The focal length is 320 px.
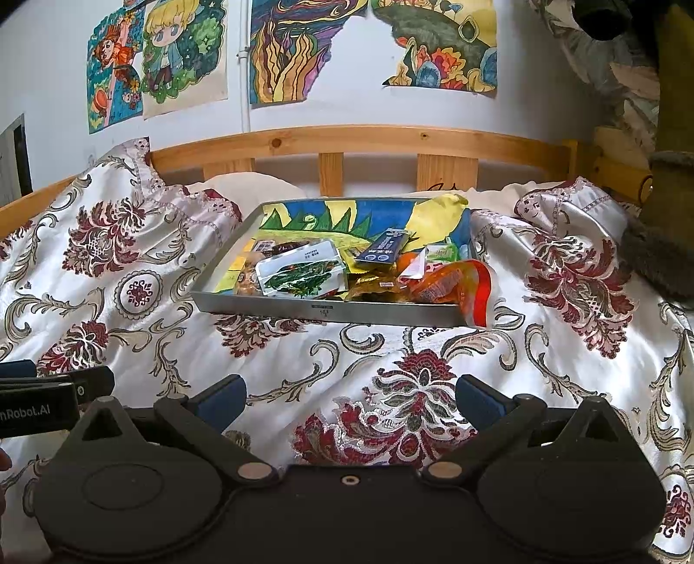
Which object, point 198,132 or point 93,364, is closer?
point 93,364

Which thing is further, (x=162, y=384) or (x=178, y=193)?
(x=178, y=193)

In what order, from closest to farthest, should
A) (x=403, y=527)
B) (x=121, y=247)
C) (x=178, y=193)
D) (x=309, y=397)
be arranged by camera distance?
1. (x=403, y=527)
2. (x=309, y=397)
3. (x=121, y=247)
4. (x=178, y=193)

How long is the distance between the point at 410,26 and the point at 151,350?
717 mm

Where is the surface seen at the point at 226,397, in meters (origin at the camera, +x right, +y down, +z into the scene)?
(-0.046, 0.036, 0.110)

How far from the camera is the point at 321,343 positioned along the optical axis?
1.055ft

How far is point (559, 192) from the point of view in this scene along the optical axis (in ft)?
1.357

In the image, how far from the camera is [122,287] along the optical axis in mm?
354

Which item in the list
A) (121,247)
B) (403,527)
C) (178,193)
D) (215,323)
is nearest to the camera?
(403,527)

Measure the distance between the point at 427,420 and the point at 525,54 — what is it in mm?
719

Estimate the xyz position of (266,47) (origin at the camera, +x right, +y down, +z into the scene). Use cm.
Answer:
(-18.0, -53.9, 52.2)

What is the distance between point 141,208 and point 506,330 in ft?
1.976

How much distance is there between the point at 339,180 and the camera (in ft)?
1.976

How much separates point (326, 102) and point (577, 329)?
60.6cm

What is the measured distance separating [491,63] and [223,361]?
0.714 m

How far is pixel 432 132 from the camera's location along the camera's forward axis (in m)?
0.529

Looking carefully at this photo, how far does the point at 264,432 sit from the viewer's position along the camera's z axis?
0.217 metres

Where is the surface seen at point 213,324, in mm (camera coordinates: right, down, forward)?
(-162, 29, 361)

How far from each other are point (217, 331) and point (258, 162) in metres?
0.415

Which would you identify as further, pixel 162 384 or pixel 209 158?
pixel 209 158

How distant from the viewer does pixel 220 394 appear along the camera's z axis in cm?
10.8

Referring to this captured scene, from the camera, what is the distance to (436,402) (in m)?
0.221

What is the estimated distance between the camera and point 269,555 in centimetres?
3.5
